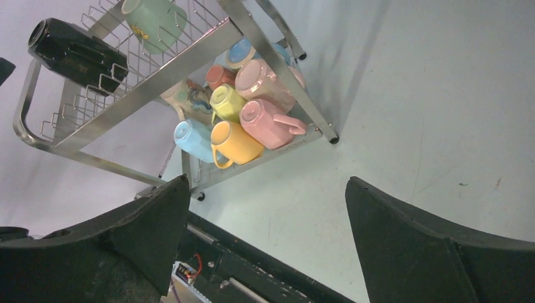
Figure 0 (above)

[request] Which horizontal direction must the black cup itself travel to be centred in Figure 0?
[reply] right
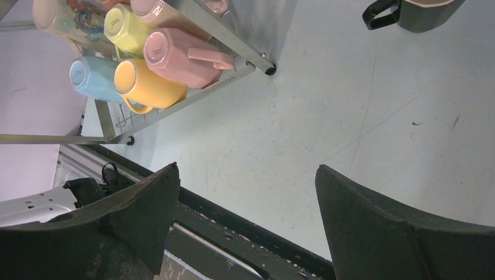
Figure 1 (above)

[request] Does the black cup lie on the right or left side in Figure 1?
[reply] right
